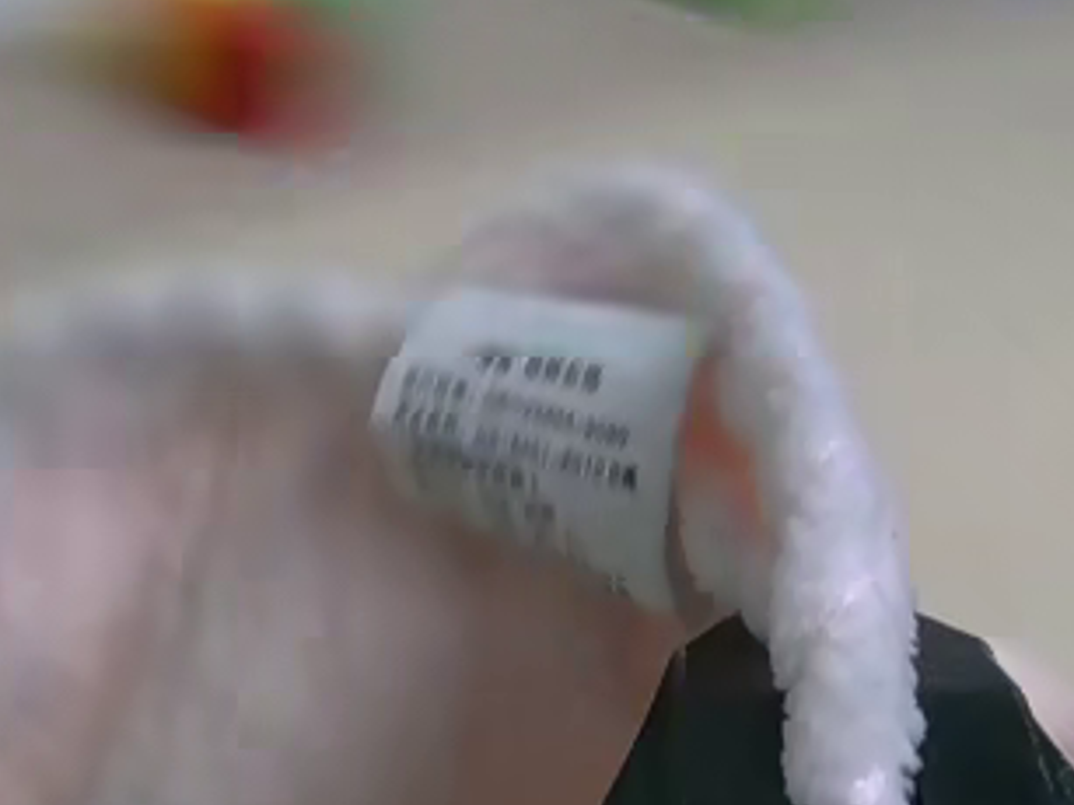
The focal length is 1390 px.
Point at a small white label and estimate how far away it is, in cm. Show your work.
Location: (530, 439)
Edges: (518, 541), (551, 298)
Apparent size = sqrt((551 - 518)^2 + (541 - 298)^2) = 245 px
Real size ≈ 1.8 cm
Depth = focal length * real size / apparent size = 1390 * 1.8 / 245 = 10.2 cm
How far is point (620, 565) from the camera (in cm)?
9.2
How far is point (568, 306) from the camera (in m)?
0.10
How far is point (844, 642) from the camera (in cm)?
7.1
